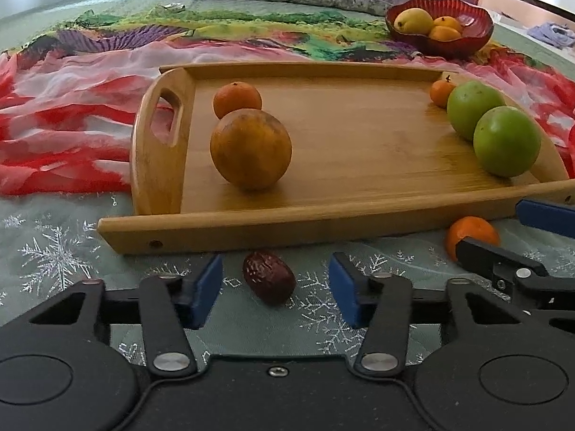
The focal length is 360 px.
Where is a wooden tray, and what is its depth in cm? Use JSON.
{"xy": [356, 207], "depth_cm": 19.3}
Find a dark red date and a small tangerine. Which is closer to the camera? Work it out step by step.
Dark red date: pixel (269, 277), depth: about 16.5 cm
Small tangerine: pixel (237, 99), depth: about 28.0 cm
Compare the depths: 16.5 < 28.0
Answer: dark red date
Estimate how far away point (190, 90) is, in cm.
34.6
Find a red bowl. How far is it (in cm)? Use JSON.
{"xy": [477, 32], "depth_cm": 56.3}
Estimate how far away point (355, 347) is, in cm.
14.8
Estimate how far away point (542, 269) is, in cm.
12.2
